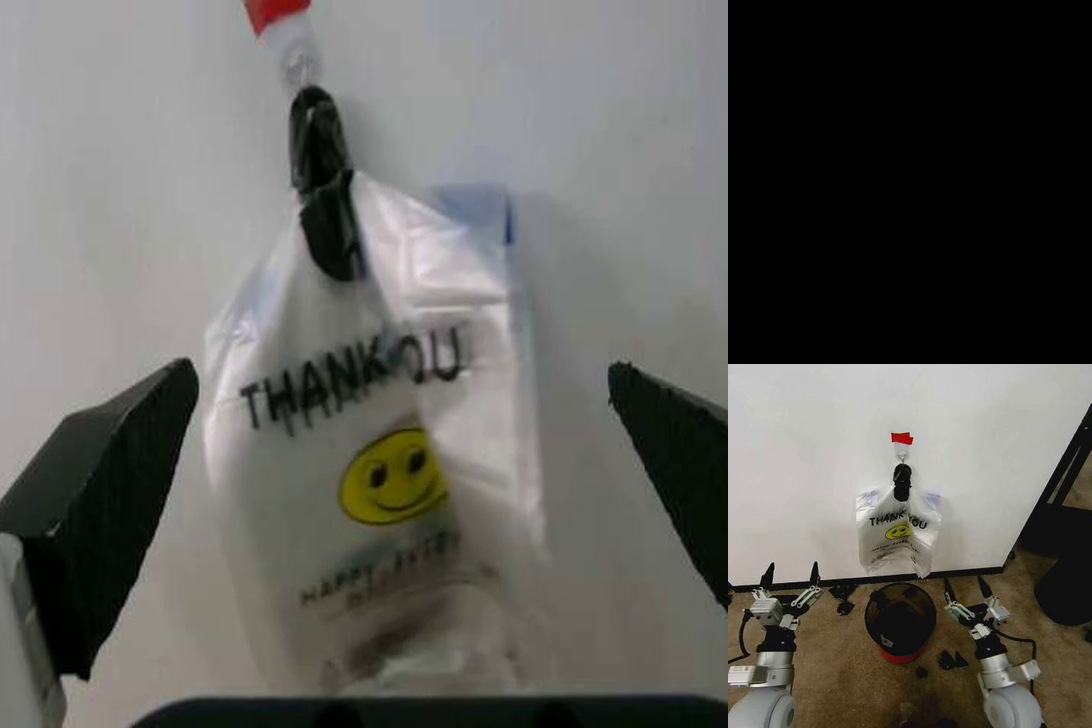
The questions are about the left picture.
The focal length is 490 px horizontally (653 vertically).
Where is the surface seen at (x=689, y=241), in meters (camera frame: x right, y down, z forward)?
(0.235, -0.066, 0.361)

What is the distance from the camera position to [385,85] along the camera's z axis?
1.325ft

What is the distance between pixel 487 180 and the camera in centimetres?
39.4

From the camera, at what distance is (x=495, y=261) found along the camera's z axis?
1.066 feet

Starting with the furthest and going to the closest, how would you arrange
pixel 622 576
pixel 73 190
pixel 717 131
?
pixel 73 190 → pixel 622 576 → pixel 717 131

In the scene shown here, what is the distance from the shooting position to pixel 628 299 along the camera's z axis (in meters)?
0.38

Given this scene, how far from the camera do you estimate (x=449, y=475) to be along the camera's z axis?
368mm

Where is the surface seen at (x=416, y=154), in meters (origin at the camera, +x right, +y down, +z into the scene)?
(0.043, -0.129, 0.406)

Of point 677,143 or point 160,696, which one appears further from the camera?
point 160,696

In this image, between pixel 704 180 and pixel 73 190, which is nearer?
pixel 704 180

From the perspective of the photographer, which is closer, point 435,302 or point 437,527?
point 435,302

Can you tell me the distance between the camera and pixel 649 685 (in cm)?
42.5

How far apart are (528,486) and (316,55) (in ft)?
1.01

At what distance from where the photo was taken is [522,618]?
1.215 ft

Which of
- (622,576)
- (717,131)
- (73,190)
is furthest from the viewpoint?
(73,190)

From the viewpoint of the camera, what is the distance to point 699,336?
0.37m

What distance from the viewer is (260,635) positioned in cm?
43.8

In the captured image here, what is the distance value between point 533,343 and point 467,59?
175mm

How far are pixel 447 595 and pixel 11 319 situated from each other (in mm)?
557

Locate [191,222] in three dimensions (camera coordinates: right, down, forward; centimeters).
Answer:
(-17.0, -10.5, 48.1)

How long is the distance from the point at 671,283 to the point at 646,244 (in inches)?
1.08

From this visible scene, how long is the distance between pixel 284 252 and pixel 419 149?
130 millimetres

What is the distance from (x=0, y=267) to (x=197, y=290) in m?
0.28
